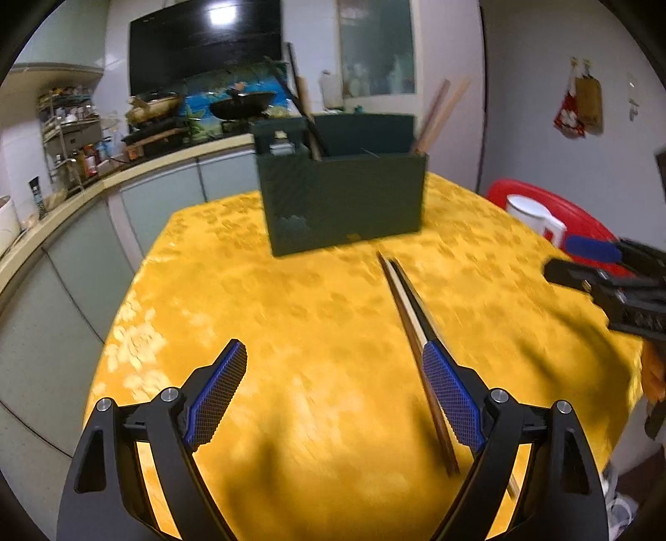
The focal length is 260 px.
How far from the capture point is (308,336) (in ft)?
0.697

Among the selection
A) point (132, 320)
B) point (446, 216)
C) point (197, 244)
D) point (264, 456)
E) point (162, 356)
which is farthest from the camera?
point (446, 216)

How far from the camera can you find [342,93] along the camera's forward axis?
3.967 feet

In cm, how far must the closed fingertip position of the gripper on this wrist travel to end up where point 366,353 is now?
7.5

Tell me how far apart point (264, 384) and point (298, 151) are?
8.70 inches

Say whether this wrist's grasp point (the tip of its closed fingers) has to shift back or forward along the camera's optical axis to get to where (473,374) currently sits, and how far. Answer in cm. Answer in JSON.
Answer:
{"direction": "back", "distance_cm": 5.0}

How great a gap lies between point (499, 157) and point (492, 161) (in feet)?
0.303

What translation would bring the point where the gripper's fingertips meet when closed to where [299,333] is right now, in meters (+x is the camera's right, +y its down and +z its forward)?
(-0.029, 0.014, 0.086)

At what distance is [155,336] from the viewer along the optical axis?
0.211 meters

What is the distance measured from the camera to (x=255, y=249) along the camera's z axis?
13.08 inches

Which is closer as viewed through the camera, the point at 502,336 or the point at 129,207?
the point at 502,336

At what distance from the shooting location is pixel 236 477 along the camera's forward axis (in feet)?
0.381

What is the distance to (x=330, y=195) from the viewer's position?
0.281 meters

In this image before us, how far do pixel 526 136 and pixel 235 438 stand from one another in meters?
2.304

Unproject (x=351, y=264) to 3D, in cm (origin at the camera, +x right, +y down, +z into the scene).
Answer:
(2.2, -1.4, 29.5)

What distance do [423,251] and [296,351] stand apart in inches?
7.98

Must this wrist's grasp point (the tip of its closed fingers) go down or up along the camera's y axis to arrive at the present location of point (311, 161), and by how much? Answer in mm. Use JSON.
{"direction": "up", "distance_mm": 156}

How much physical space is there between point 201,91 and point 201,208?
110.1 cm

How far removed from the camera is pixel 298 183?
10.35 inches

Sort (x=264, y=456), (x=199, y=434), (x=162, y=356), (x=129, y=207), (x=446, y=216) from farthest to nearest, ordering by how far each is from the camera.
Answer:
(x=129, y=207) > (x=446, y=216) > (x=162, y=356) > (x=264, y=456) > (x=199, y=434)

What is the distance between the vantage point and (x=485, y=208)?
42.8 centimetres

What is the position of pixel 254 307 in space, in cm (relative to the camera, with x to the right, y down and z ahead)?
(-7.7, 3.1, 24.3)

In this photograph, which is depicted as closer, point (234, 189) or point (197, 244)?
point (197, 244)

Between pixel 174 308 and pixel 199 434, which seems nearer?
pixel 199 434

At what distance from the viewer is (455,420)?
0.237ft

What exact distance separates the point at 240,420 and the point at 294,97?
308 millimetres

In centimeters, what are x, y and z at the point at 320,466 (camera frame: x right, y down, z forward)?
(-0.7, 11.6, 12.6)
